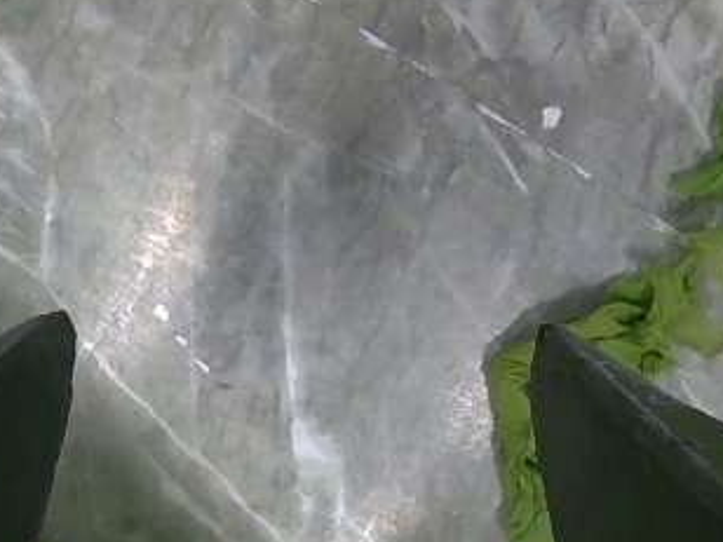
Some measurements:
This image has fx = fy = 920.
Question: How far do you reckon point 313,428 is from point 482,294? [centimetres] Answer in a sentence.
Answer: It's about 6.5 cm.

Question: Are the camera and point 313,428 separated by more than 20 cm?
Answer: Yep

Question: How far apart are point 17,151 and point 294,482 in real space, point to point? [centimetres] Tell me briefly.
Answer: Roughly 12.8 cm.

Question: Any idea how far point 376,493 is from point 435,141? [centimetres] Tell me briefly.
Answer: ~10.8 cm

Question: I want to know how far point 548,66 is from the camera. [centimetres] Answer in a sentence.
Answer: Point 548,66 sits about 26.6 cm away.

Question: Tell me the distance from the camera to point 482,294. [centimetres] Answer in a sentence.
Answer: The depth is 27.5 cm.

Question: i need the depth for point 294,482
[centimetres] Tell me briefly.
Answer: Depth: 28.1 cm.

